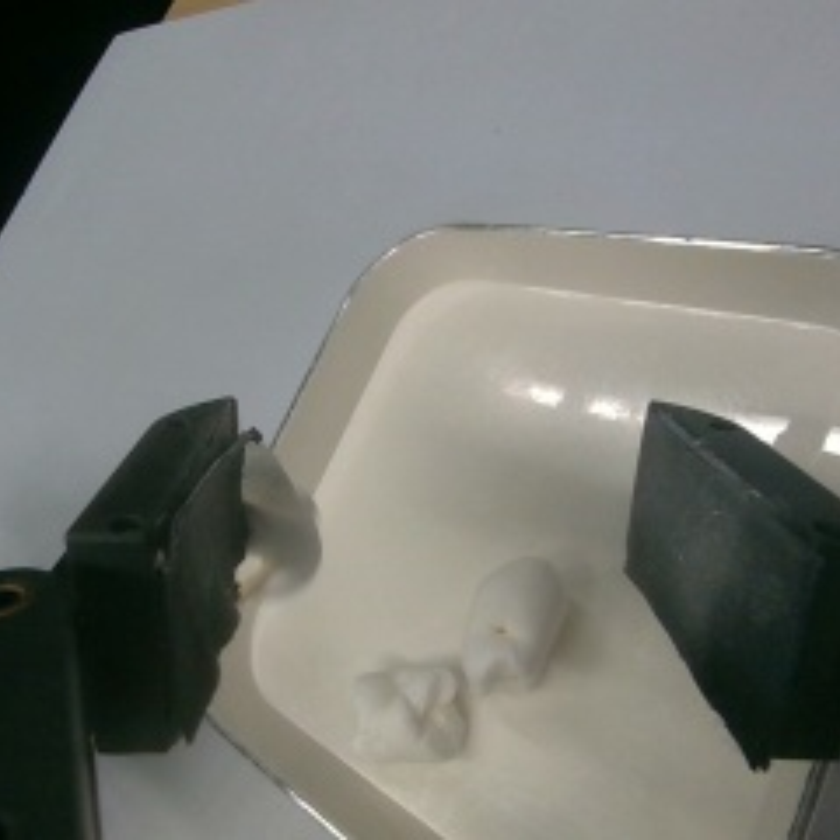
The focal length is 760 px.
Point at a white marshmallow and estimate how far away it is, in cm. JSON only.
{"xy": [519, 603], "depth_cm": 15.7}
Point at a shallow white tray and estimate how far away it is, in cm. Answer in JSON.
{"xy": [516, 330], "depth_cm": 21.2}
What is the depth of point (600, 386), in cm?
18.9
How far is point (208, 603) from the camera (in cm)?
8.7
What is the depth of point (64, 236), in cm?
42.4
